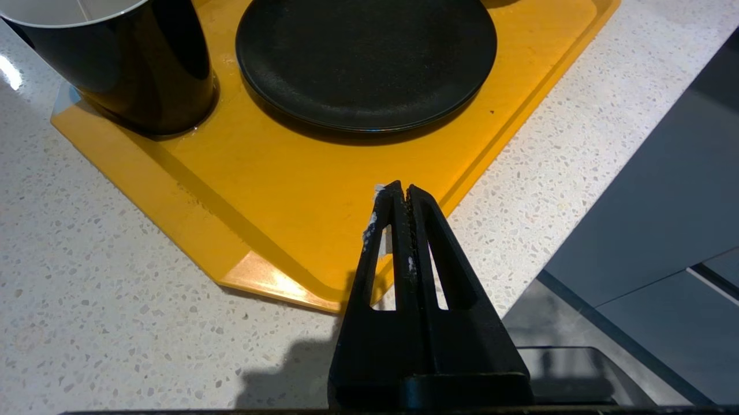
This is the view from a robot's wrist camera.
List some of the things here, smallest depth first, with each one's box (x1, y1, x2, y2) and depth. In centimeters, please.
black mug: [0, 0, 217, 135]; 21.3 cm
yellow tray: [51, 0, 618, 311]; 25.0 cm
black plate: [236, 0, 497, 132]; 29.4 cm

